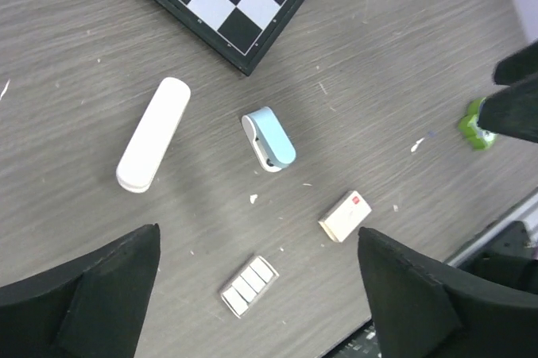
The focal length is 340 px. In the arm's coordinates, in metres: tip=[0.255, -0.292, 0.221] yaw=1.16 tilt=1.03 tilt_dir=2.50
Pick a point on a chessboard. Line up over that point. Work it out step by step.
Chessboard: pixel (237, 24)
Going straight down, the gripper lands at: (188, 230)
Offset right in the image ≈ 0.038 m
Offset up in the image ≈ 0.205 m
Image right, in the arm's axes = (cos(yaw), sin(yaw)) = (cos(1.16), sin(1.16)) = (0.399, 0.917)
Image up, in the arm's axes = (-sin(yaw), cos(yaw)) = (-0.917, 0.399)
Move = offset right × image right + offset up × image up = 0.038 × (0.399, 0.917) + 0.205 × (-0.917, 0.399) = (-0.173, 0.117) m
New position = tip + move = (0.255, -0.292) + (-0.173, 0.117) = (0.082, -0.175) m
Length of the move = √((-0.173)² + 0.117²) = 0.209 m
Lined up before moving (within 0.02 m)? 0.209 ≥ 0.02, so no
